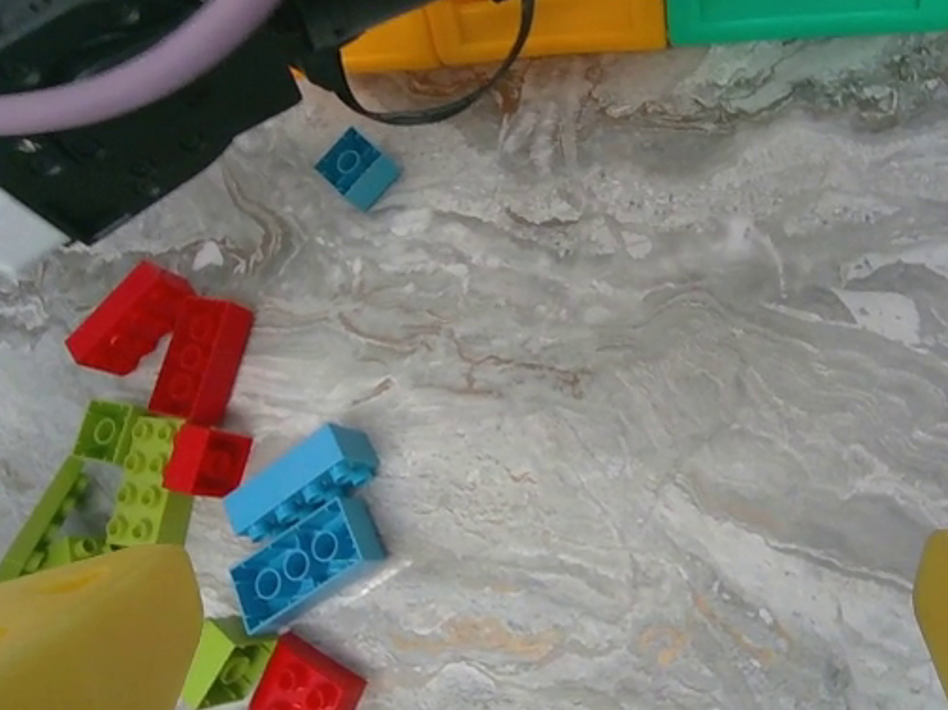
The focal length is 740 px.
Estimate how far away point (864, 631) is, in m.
0.27
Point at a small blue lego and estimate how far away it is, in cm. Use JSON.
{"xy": [355, 168], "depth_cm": 38.9}
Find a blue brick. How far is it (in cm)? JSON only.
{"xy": [330, 548], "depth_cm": 33.3}
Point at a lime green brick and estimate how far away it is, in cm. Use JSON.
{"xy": [230, 661], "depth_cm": 31.6}
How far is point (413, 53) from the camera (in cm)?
38.5
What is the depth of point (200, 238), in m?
0.44
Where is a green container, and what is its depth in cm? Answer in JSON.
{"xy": [741, 2], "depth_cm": 32.4}
